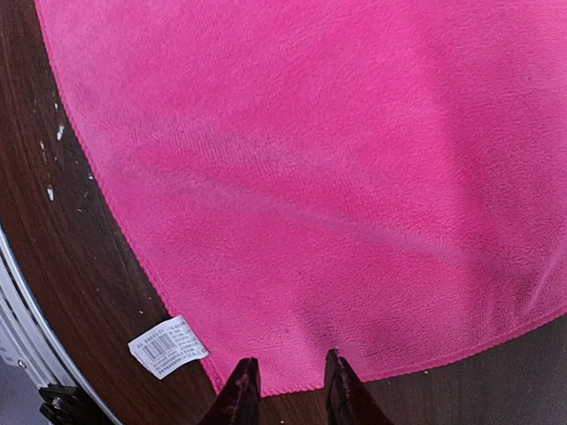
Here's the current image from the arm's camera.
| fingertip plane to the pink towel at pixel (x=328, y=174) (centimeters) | 4.1 |
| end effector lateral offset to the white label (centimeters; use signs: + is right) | -6.0 |
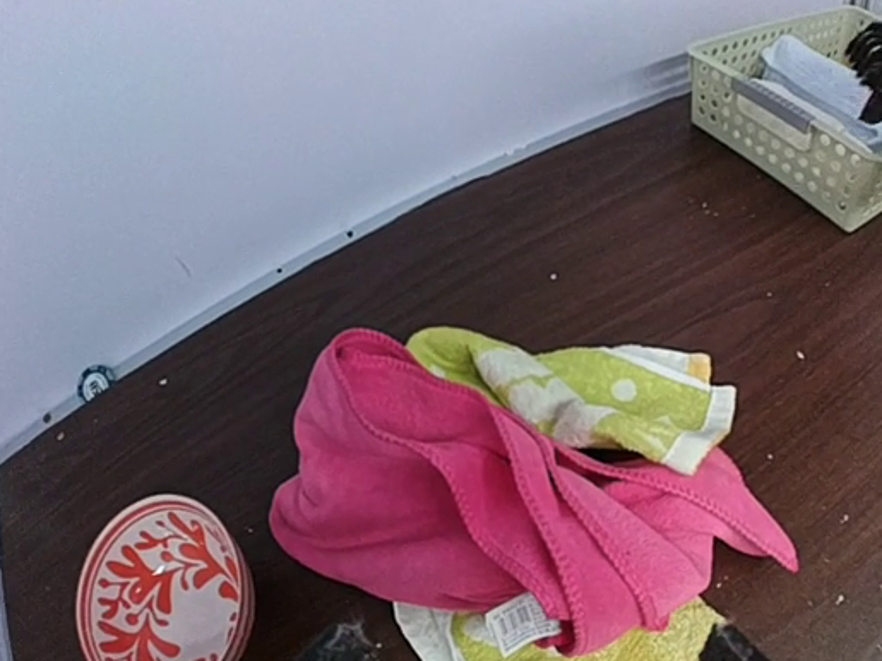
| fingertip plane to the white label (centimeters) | 10.3 |
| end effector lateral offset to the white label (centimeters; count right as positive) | -0.4 |
